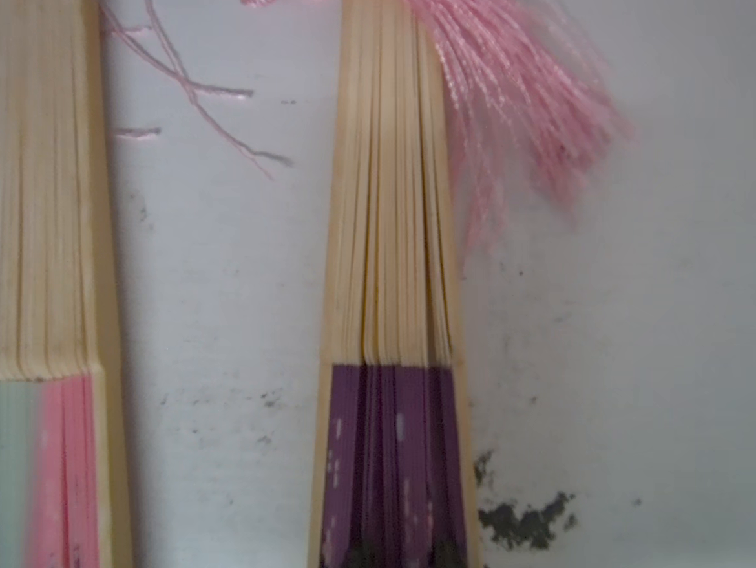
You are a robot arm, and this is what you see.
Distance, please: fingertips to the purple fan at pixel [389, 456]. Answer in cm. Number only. 2.4
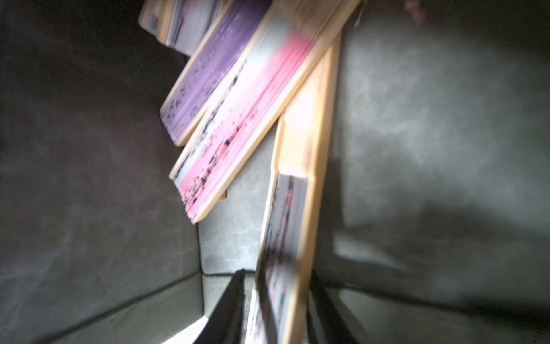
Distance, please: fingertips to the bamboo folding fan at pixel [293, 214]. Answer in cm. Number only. 3.5
